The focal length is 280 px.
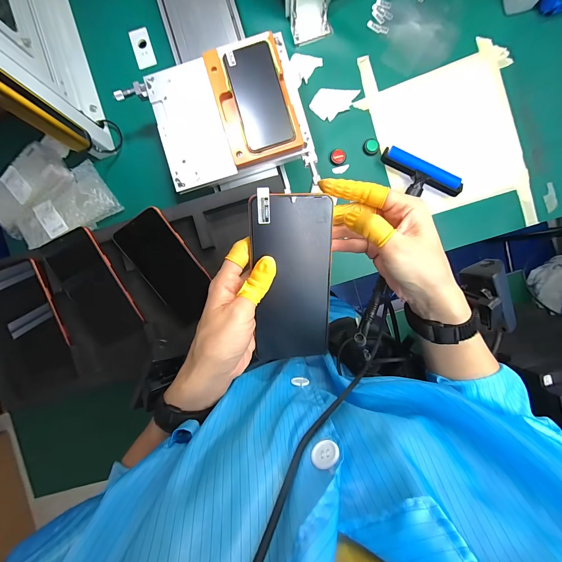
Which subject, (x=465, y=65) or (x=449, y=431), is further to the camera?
(x=465, y=65)

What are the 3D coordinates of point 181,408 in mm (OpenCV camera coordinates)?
(-86, 111, 239)

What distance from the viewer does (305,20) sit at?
0.525 meters

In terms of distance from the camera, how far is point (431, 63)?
539mm

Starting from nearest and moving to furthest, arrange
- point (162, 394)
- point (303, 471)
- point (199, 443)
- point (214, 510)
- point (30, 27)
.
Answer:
1. point (214, 510)
2. point (303, 471)
3. point (199, 443)
4. point (162, 394)
5. point (30, 27)

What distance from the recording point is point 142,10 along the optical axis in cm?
54.1

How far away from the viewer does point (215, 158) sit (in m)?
0.451

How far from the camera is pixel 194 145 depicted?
45.2cm

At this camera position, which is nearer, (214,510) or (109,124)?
(214,510)

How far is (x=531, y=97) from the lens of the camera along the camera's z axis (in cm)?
53.8

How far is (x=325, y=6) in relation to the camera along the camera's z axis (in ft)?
1.683

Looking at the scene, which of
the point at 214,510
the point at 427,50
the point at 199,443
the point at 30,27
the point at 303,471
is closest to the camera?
the point at 214,510

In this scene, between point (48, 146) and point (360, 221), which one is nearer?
point (360, 221)

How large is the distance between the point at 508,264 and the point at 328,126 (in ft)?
3.339

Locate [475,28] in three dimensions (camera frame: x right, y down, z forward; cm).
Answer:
(37.2, -48.2, 52.9)

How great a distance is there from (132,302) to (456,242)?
636 mm

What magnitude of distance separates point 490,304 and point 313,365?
197 millimetres

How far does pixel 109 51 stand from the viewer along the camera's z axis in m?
0.543

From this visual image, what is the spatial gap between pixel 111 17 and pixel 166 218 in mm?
486

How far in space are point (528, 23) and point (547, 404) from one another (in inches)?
26.34

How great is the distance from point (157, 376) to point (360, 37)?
2.241 ft

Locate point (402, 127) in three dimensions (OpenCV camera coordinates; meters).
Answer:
(0.244, -0.309, 0.556)

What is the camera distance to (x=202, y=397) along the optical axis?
235 mm
